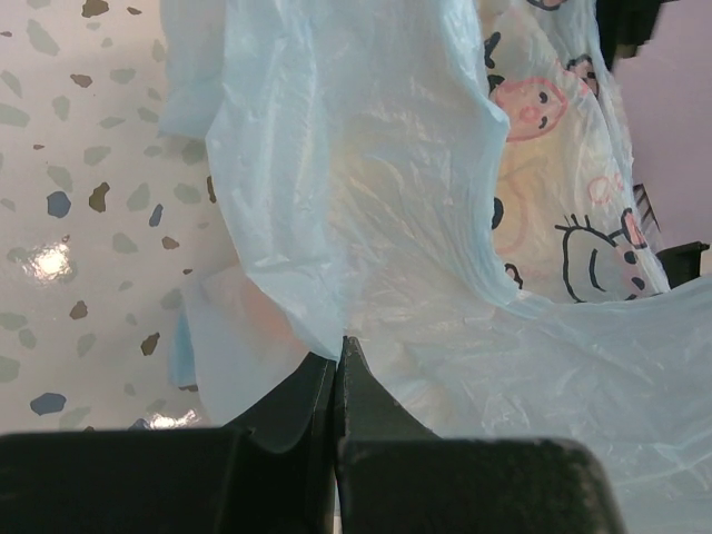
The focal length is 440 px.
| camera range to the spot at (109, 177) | 27.2cm. |
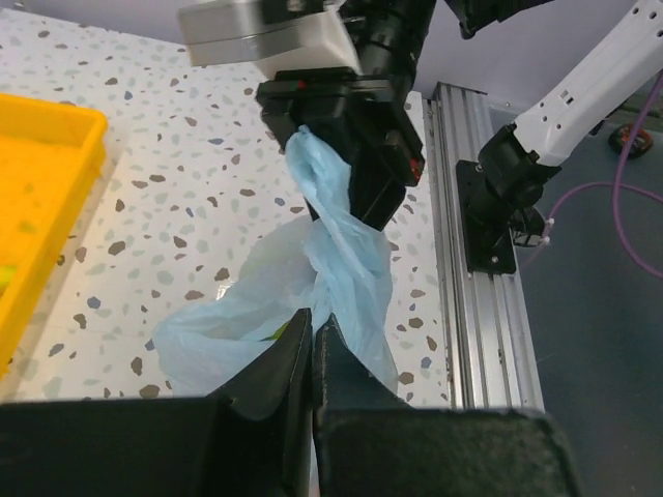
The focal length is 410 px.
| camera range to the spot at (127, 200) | 50.9cm. |
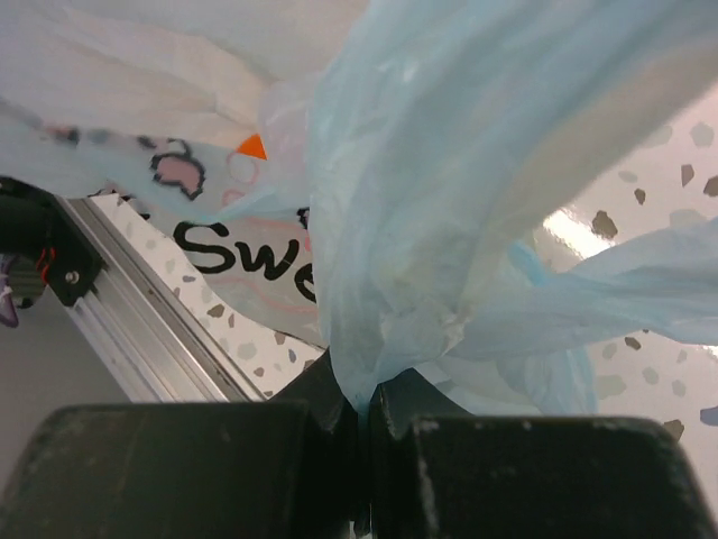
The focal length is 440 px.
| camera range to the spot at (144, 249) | 45.0cm. |
